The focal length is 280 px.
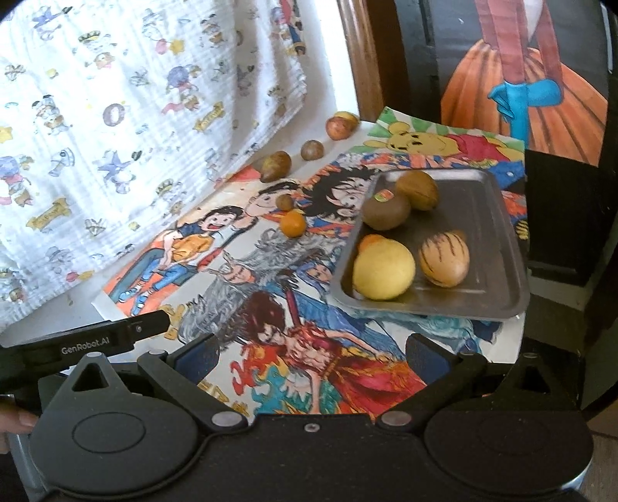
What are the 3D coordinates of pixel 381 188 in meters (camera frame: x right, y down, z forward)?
(0.108, -0.122, 0.436)

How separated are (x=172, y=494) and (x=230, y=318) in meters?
0.263

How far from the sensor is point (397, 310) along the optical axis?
0.823 ft

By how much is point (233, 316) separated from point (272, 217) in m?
0.190

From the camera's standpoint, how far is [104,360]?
0.068m

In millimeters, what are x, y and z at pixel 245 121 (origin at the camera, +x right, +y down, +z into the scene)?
(-130, -280, 498)

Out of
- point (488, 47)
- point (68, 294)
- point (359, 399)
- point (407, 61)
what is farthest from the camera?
point (407, 61)

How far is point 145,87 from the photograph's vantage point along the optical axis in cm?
31.3

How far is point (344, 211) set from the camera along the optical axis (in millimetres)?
416

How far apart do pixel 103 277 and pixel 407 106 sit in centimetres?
91.3

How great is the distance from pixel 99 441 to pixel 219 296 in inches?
11.50

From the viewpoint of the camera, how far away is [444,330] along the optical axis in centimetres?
23.4

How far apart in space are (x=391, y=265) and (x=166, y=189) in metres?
0.358

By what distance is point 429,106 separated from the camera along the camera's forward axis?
0.770 metres

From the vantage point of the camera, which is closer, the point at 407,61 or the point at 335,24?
the point at 335,24

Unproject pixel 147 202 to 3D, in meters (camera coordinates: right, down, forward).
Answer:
(-0.252, -0.097, 0.383)

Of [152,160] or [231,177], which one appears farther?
[231,177]

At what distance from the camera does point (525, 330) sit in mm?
799

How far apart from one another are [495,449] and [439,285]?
25.0 centimetres

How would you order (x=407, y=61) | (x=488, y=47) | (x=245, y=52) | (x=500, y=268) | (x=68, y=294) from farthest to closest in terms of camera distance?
(x=407, y=61) > (x=488, y=47) > (x=245, y=52) > (x=68, y=294) > (x=500, y=268)

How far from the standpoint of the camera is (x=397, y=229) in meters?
0.356

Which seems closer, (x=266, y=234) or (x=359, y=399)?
(x=359, y=399)

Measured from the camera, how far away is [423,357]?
4.38 inches
